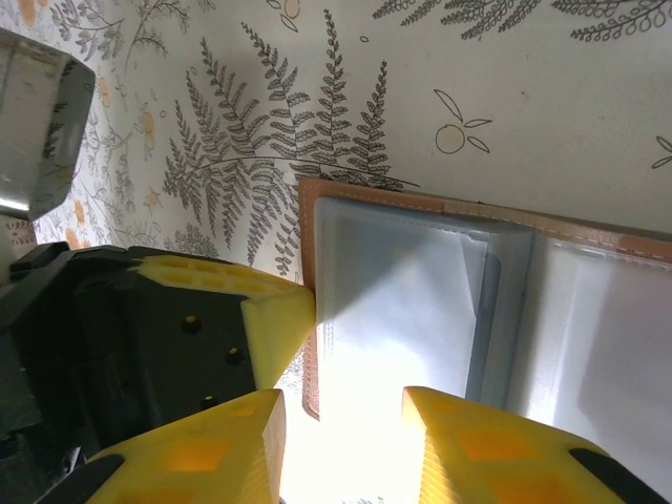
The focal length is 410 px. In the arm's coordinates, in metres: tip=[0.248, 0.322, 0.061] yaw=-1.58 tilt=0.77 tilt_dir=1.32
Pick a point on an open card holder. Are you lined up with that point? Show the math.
Open card holder: pixel (399, 306)
Spot straight below the gripper: (433, 345)
Offset right in the picture ≈ -0.012 m
Offset up in the picture ≈ 0.009 m
Picture right, in the arm's axes = (cos(yaw), sin(yaw)) = (cos(-1.58), sin(-1.58)) = (-0.009, -1.000)
Picture up, in the arm's axes = (-sin(yaw), cos(yaw)) = (1.000, -0.009)
Move = offset right × picture right + offset up × picture up = -0.012 × (-0.009, -1.000) + 0.009 × (1.000, -0.009) = (0.009, 0.012) m
Target = tip + move = (0.248, 0.322) + (0.009, 0.012) = (0.257, 0.334) m
Length of the move = √(0.009² + 0.012²) = 0.015 m
Lined up (within 0.02 m)? 0.015 < 0.02, so yes
